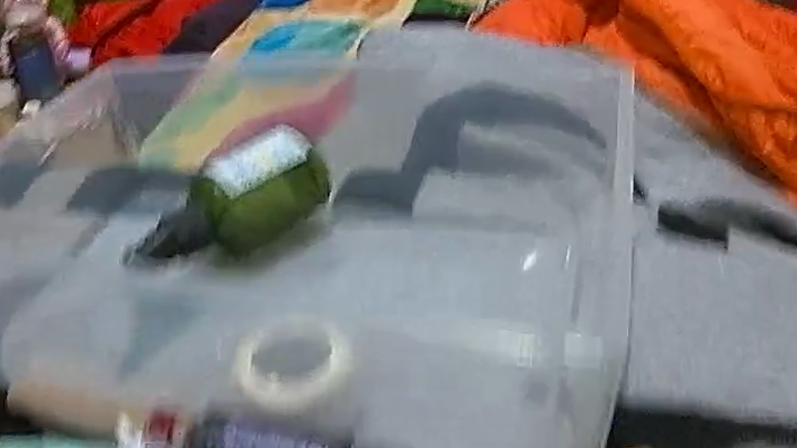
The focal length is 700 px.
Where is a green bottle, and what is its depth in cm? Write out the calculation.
Location: (249, 194)
Opposite edges: (140, 260), (319, 153)
Apparent size = sqrt((319 - 140)^2 + (260 - 153)^2) = 209 px
True size ≈ 9.0 cm
Distance from the camera = focal length * true size / apparent size = 700 * 9.0 / 209 = 30.1 cm
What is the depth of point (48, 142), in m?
0.289
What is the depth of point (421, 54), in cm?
44.1
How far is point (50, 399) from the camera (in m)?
0.223
